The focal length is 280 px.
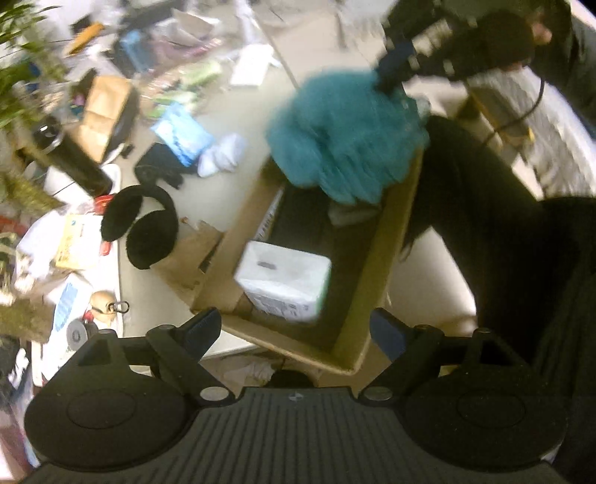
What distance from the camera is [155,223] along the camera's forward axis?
0.45 meters

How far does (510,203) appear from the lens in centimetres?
27.2

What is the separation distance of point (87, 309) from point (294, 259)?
1.342ft

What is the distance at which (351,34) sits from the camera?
1.12 meters

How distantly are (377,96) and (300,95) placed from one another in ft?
0.18

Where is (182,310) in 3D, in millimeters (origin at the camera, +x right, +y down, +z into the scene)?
(-177, 98, 405)

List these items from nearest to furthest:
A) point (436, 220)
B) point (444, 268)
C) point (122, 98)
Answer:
point (436, 220), point (122, 98), point (444, 268)

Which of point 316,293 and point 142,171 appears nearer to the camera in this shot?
point 316,293

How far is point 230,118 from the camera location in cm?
54.5

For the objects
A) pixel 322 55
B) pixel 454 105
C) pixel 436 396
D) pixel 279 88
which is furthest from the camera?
pixel 322 55

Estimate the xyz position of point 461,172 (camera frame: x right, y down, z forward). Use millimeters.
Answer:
(227, -104, 314)

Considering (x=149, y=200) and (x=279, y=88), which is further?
(x=279, y=88)

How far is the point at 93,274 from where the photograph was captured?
42.5 cm

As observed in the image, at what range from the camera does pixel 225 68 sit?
0.60m

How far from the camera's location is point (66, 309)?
1.205 feet

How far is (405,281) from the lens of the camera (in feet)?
2.81

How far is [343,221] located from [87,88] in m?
0.78

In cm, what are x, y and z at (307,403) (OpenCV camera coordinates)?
(0.3, 3.6, 5.7)

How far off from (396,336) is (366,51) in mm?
1651

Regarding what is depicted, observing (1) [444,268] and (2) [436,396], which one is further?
(1) [444,268]

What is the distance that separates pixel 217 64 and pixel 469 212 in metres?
0.66

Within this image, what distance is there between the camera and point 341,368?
8.27 inches

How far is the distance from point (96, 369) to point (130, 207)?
40.6cm
